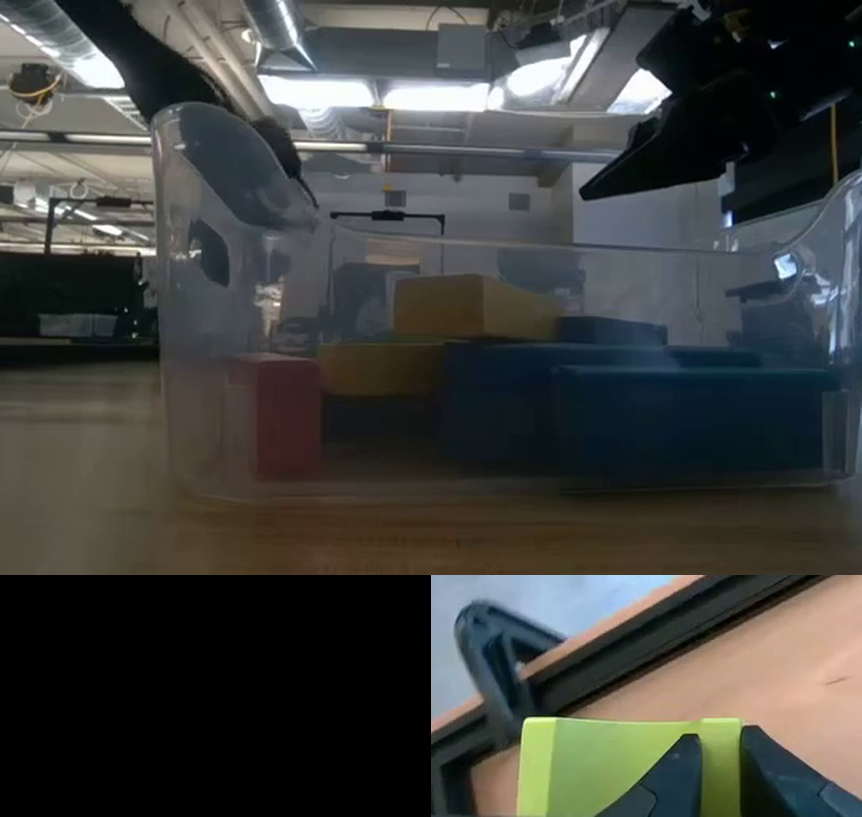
point (580, 678) camera depth: 209 mm
point (655, 697) distance from lens: 206 mm
straight-line distance point (442, 650) to point (546, 802): 1597 mm
point (757, 765) z distance from camera: 80 mm
point (756, 727) distance from lens: 103 mm
point (546, 802) z-depth: 115 mm
